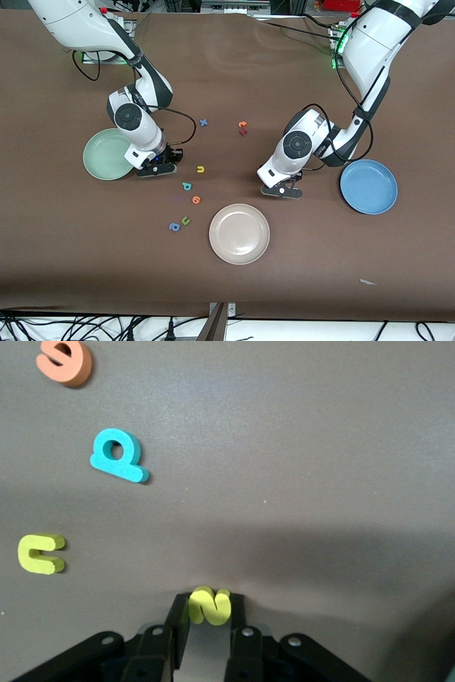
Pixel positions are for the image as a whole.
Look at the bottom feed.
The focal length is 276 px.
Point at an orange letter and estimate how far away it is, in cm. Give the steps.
Location: (64, 359)
Endpoints: (36, 364), (92, 364)
Size in the image = 92 − 36 = 56 px
True size ≈ 2.9 cm
Distance from the camera = focal length × true size ÷ size in the image = 276 × 2.9 ÷ 56 = 14.3 cm
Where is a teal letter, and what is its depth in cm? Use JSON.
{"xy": [117, 455], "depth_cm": 15.7}
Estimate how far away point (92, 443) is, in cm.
15.8
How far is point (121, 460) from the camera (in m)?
0.149
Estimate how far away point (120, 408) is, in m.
0.154
